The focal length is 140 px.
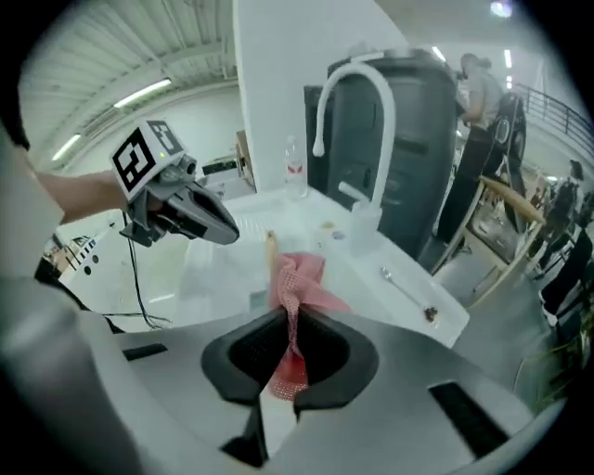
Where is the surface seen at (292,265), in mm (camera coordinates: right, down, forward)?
(-3, 25, 114)

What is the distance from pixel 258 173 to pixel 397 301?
62.8 cm

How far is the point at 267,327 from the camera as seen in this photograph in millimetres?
76

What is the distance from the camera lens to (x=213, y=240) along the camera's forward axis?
0.575ft

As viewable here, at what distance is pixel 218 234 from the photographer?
0.575 ft

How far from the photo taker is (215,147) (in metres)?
2.005

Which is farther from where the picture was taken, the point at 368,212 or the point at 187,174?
the point at 368,212

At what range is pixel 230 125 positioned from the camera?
74.48 inches

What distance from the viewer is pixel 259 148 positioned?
511mm

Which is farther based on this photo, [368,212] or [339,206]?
[339,206]

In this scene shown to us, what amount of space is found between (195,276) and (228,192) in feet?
2.026

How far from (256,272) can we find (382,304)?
0.301 m

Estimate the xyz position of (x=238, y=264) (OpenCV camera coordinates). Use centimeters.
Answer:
(-16.7, 8.5, 38.0)

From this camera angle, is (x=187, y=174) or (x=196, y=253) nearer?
(x=187, y=174)

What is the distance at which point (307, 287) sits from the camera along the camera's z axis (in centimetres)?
10.6

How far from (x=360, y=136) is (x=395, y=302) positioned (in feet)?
1.984

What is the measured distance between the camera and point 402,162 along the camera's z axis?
395mm

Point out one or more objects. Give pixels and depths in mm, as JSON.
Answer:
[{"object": "white arched faucet", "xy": [389, 140], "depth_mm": 152}, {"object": "scrubber", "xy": [299, 283], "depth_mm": 106}, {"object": "spoon", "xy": [387, 275], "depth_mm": 238}]
